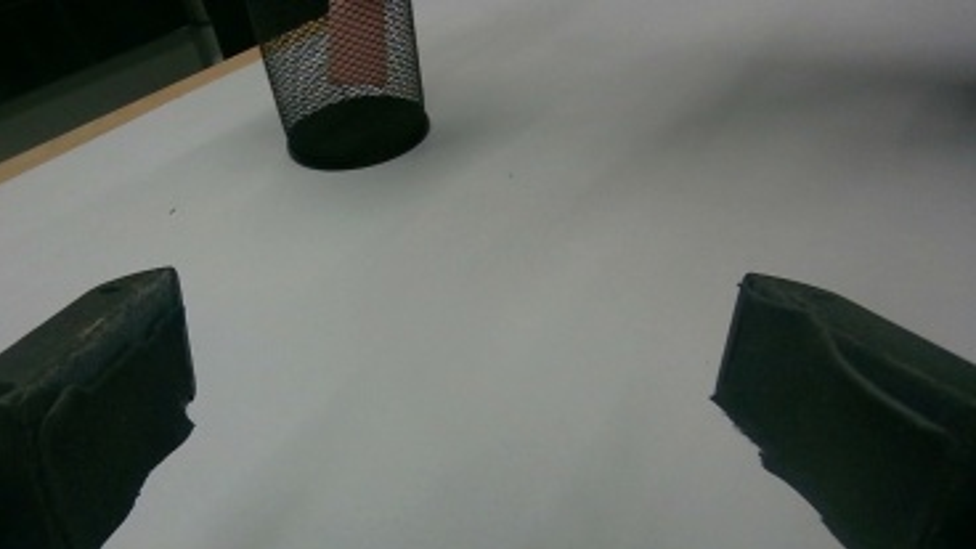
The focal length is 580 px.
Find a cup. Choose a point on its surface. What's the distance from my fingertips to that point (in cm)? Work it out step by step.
Where the fingertips would meet: at (466, 351), depth ≈ 11.2 cm
Cup: at (356, 80), depth ≈ 29.0 cm
Forward = object depth − fingertip depth = 29.0 − 11.2 = 17.8 cm
Right of the fingertips ≈ -3.8 cm
Down from the fingertips ≈ -12.6 cm
Distance = √(forward² + right² + down²) = √(17.8² + (-3.8)² + (-12.6)²) = 22.1 cm
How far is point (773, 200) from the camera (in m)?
0.24
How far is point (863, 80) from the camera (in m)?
0.31
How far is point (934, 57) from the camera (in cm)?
31.6
